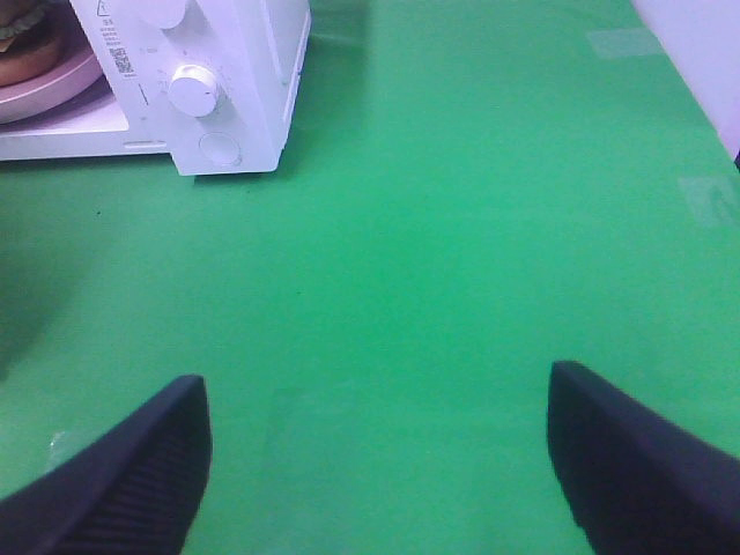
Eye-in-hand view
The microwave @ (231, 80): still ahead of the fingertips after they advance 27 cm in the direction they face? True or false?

true

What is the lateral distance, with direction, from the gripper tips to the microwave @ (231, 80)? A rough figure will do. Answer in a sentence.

For the fingers to line up with the microwave @ (231, 80), the hand should shift 10 cm left.

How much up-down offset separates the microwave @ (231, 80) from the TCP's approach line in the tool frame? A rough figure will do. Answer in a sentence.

The up/down move of the end effector in its own frame that lines it up with the microwave @ (231, 80) is 5 cm up.

